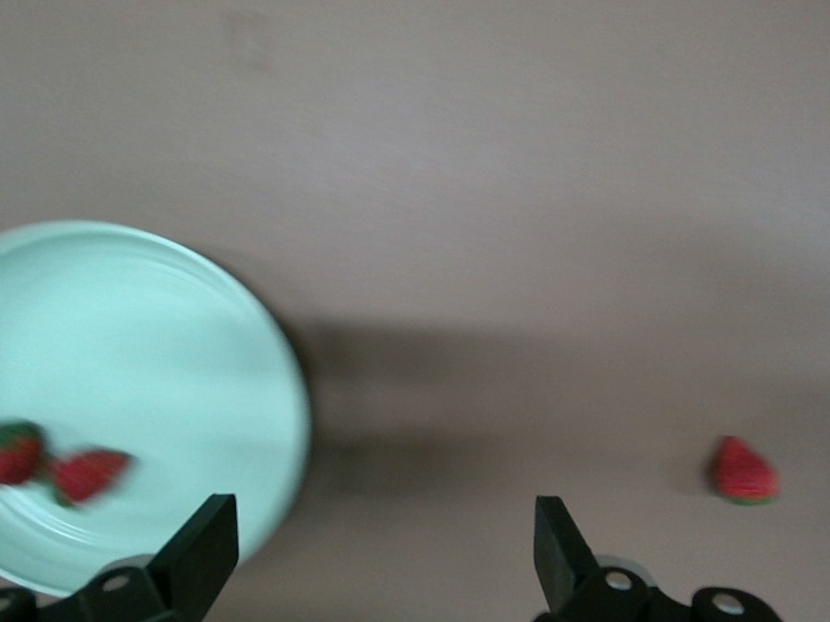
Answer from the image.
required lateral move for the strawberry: right
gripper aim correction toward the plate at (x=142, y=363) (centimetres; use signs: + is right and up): (-14.1, +2.7)
